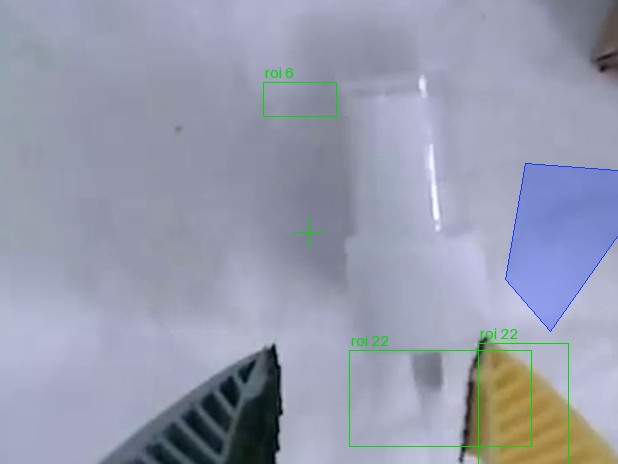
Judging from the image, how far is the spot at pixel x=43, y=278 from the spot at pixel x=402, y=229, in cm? 6.5 cm
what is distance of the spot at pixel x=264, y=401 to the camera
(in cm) 11.7 cm
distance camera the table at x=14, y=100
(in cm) 13.4 cm
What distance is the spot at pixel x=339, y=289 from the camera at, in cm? 14.4 cm
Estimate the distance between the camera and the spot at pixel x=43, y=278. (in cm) 13.9 cm
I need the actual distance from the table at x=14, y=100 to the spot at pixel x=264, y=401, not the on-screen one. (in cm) 6.7 cm
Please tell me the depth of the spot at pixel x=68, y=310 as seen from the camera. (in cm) 14.0 cm
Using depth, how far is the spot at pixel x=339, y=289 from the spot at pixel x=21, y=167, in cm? 6.0 cm
